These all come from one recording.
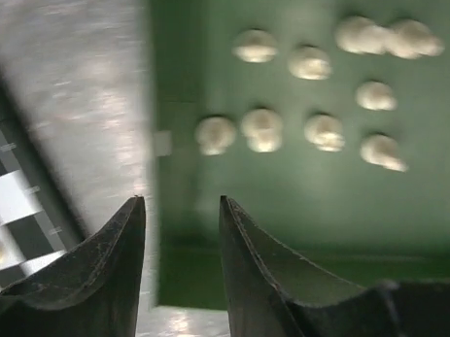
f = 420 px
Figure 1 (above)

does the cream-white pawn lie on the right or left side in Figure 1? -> right
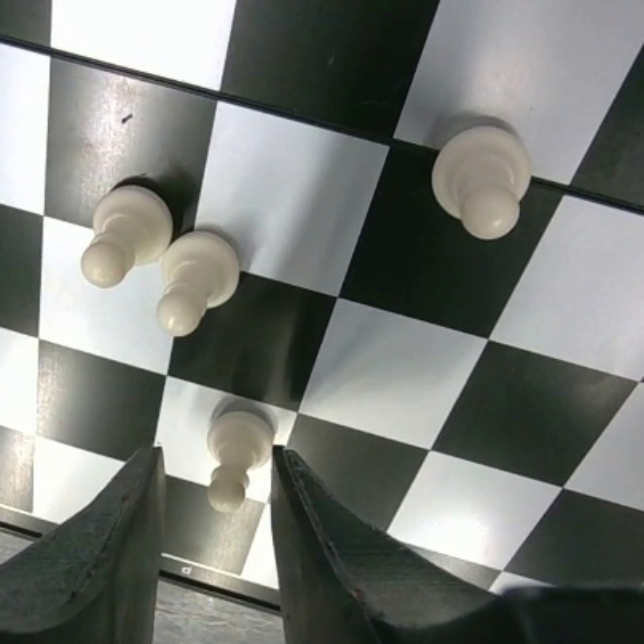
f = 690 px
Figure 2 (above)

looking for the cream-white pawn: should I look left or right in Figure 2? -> left
